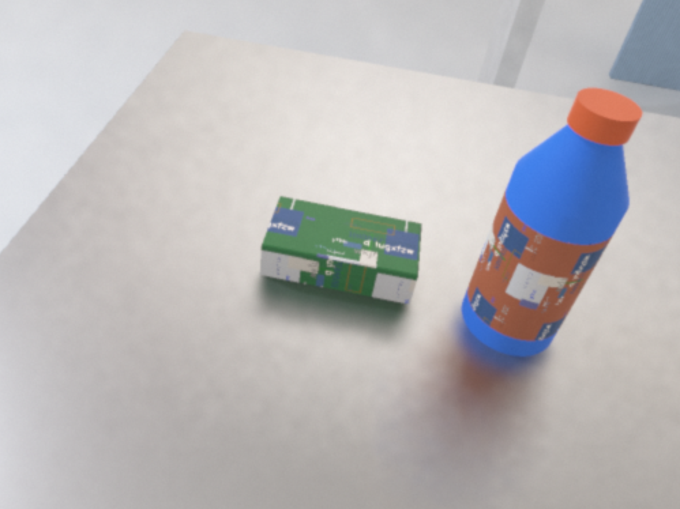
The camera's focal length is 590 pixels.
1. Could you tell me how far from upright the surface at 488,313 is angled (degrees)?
0
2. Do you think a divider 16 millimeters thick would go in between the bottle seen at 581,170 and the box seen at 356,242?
yes
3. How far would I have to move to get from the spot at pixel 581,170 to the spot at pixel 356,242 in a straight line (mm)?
142
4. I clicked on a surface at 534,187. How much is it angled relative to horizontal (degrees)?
62
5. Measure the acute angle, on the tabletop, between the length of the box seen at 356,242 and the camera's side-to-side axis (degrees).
9
